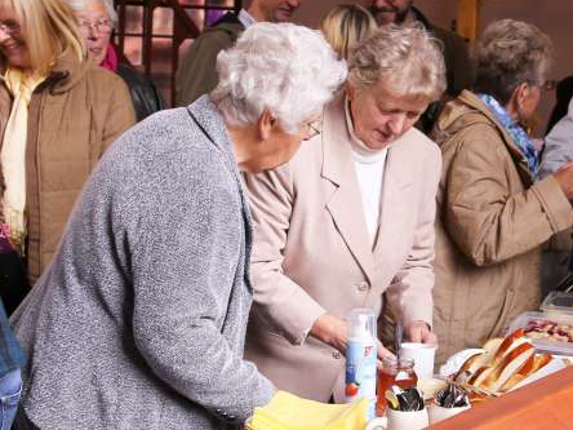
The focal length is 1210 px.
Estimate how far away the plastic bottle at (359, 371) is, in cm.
221.7
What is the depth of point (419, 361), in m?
2.424
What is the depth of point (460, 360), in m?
2.699
